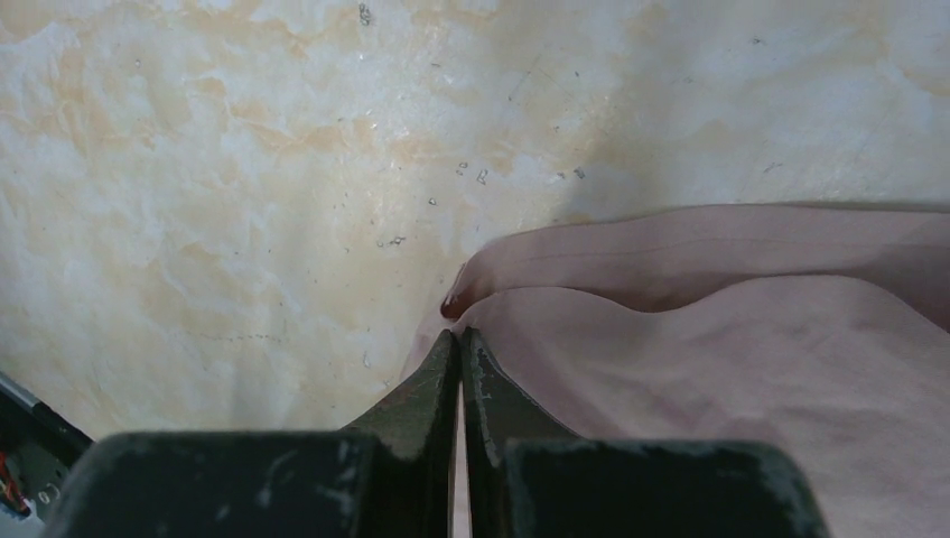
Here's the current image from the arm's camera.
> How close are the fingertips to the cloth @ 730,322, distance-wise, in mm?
75
